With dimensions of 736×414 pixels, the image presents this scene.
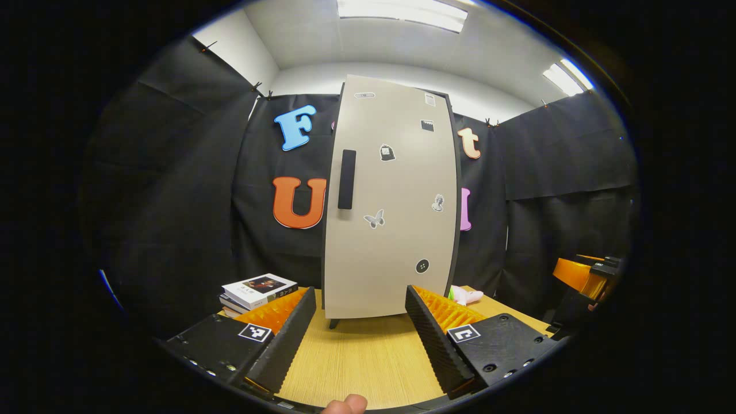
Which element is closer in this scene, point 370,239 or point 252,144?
point 370,239

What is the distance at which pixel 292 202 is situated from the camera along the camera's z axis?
2.870 feet

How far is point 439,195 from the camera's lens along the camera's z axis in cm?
43.0

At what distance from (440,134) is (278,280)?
79.4cm

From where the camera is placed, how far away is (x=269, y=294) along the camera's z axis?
0.47 metres

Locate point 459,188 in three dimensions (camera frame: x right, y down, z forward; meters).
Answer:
(0.251, -0.061, 0.448)

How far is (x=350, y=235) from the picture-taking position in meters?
0.36

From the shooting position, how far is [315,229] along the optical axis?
858mm

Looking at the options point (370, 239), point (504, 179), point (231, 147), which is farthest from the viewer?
point (504, 179)

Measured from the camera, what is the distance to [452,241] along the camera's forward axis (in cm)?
43.7

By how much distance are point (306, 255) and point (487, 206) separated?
1.06 m

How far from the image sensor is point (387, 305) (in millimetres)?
381

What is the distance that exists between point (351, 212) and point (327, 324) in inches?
18.18

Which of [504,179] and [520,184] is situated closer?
[520,184]

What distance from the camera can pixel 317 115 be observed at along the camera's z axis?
3.195 feet

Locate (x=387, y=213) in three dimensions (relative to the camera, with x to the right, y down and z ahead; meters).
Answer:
(0.046, 0.011, 0.389)

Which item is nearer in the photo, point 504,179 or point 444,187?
point 444,187

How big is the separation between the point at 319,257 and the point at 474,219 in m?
0.87

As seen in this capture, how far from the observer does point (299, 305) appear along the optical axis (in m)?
0.11

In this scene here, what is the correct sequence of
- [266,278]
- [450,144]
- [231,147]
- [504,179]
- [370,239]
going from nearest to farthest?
[370,239]
[450,144]
[266,278]
[231,147]
[504,179]

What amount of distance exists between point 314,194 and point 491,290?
1.26 m

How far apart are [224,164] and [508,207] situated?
165.1 centimetres

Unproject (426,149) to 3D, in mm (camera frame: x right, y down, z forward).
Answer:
(154, -169, 427)
